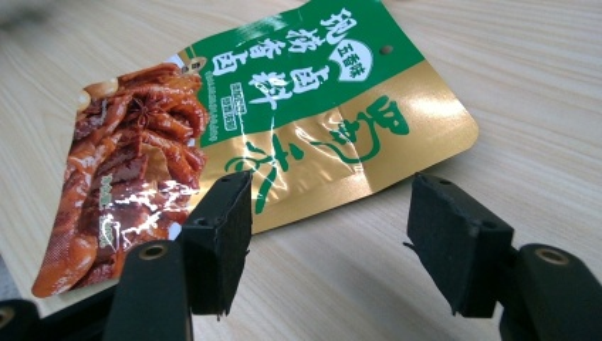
The z-distance from the camera to the spot at pixel (145, 81) is 22.0 cm.
Of the spot at pixel (480, 237) and the spot at pixel (239, 54), the lower depth value goes to the spot at pixel (480, 237).
In camera coordinates, the spot at pixel (188, 108) has a depth of 19.2 cm.
Between the spot at pixel (385, 47) and the spot at pixel (256, 296), the one lying at greater depth is the spot at pixel (385, 47).
